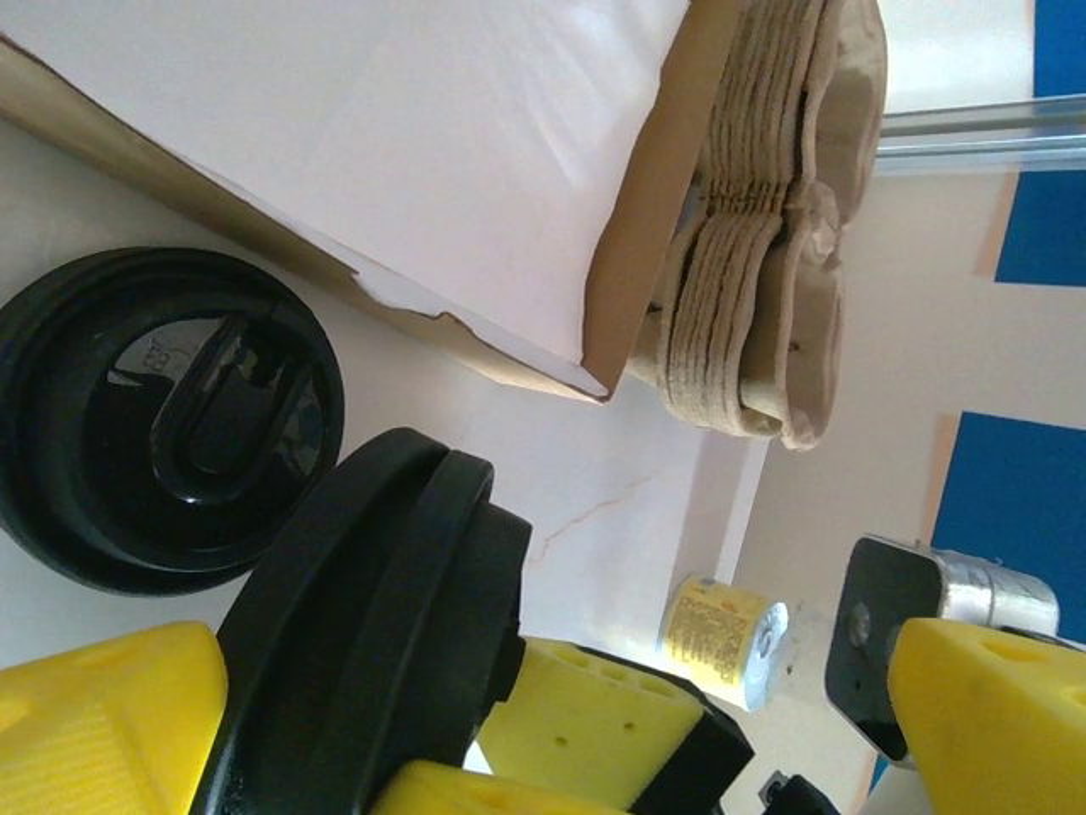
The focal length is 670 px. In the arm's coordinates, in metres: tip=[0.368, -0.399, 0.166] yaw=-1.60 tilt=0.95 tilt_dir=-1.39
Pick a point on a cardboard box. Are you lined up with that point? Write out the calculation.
Cardboard box: at (39, 101)
Going straight down, the gripper lands at: (394, 582)
Error right in the picture ≈ -0.014 m
Error up in the picture ≈ 0.082 m
Picture right, in the arm's axes = (cos(yaw), sin(yaw)) = (cos(-1.60), sin(-1.60)) = (-0.029, -1.000)
Picture up, in the arm's axes = (-sin(yaw), cos(yaw)) = (1.000, -0.029)
Move = error right × picture right + error up × picture up = -0.014 × (-0.029, -1.000) + 0.082 × (1.000, -0.029) = (0.082, 0.012) m
Goal = tip + move = (0.368, -0.399) + (0.082, 0.012) = (0.450, -0.387) m
Length of the move = √(0.082² + 0.012²) = 0.083 m
Lined up (within 0.02 m)? 0.083 ≥ 0.02, so no
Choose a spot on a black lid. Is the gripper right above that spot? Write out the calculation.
Black lid: at (172, 389)
Going straight down, the gripper lands at: (394, 582)
Error right in the picture ≈ 0.002 m
Error up in the picture ≈ 0.023 m
Picture right, in the arm's axes = (cos(yaw), sin(yaw)) = (cos(-1.60), sin(-1.60)) = (-0.029, -1.000)
Picture up, in the arm's axes = (-sin(yaw), cos(yaw)) = (1.000, -0.029)
Move = error right × picture right + error up × picture up = 0.002 × (-0.029, -1.000) + 0.023 × (1.000, -0.029) = (0.023, -0.003) m
Goal = tip + move = (0.368, -0.399) + (0.023, -0.003) = (0.391, -0.402) m
Length of the move = √(0.023² + (-0.003)²) = 0.023 m
Lined up (within 0.02 m)? 0.023 ≥ 0.02, so no
